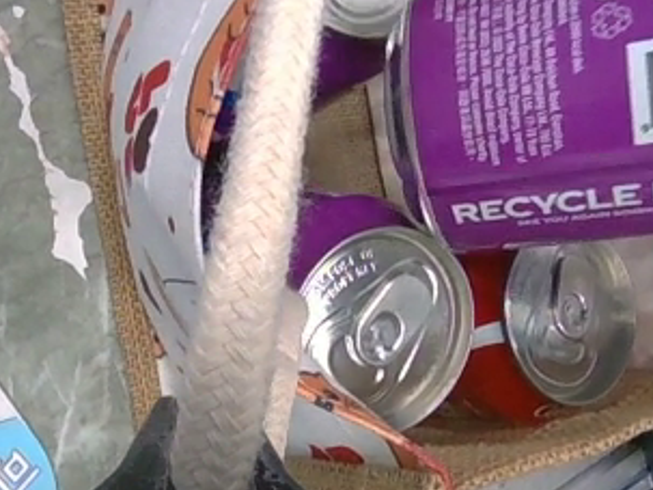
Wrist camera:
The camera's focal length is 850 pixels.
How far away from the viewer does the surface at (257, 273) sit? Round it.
4 inches
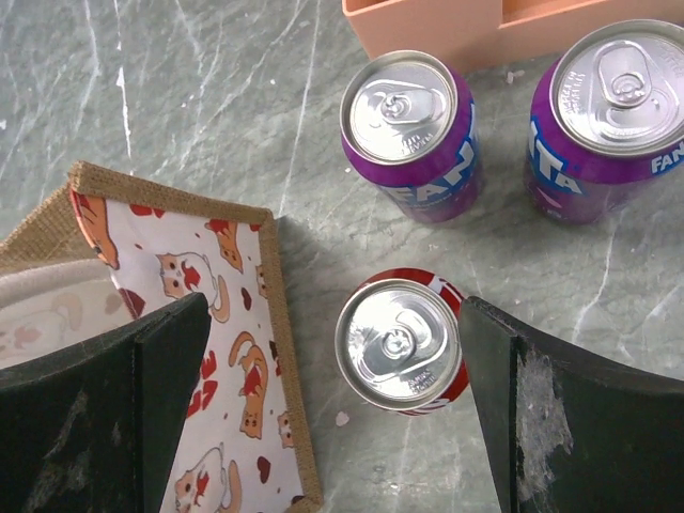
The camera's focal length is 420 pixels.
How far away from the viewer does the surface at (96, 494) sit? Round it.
3 inches
